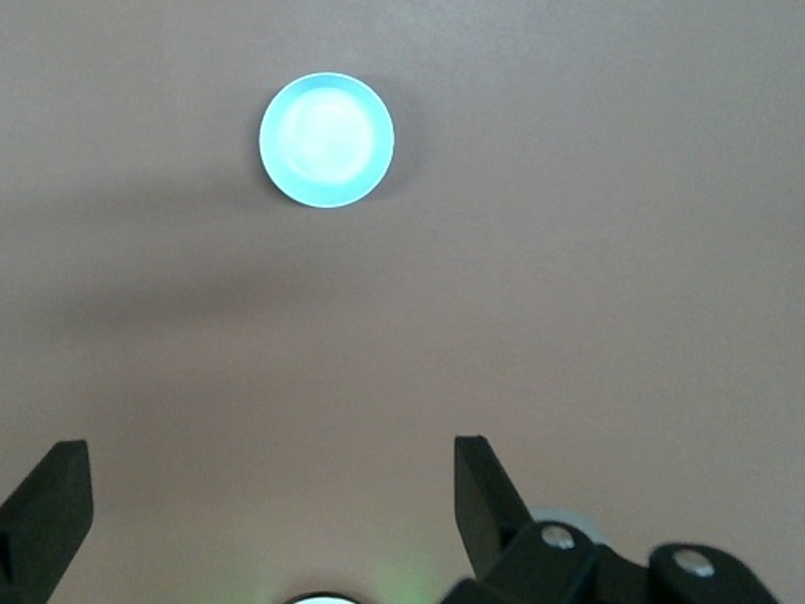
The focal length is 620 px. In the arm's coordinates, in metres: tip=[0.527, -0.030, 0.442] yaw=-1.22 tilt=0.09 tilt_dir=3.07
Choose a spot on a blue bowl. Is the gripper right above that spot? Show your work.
Blue bowl: at (329, 139)
Where the gripper would land: (314, 197)
Gap right in the image ≈ 0.015 m
Gap up in the image ≈ 0.052 m
Image right, in the arm's axes = (cos(yaw), sin(yaw)) = (cos(-1.22), sin(-1.22)) = (0.344, -0.939)
Image up, in the arm's axes = (-sin(yaw), cos(yaw)) = (0.939, 0.344)
Move = gap right * image right + gap up * image up = 0.015 * (0.344, -0.939) + 0.052 * (0.939, 0.344) = (0.054, 0.004) m
Goal = tip + move = (0.527, -0.030) + (0.054, 0.004) = (0.581, -0.026) m
Length of the move = sqrt(0.054^2 + 0.004^2) = 0.054 m
Lined up (within 0.02 m)? 0.054 >= 0.02, so no
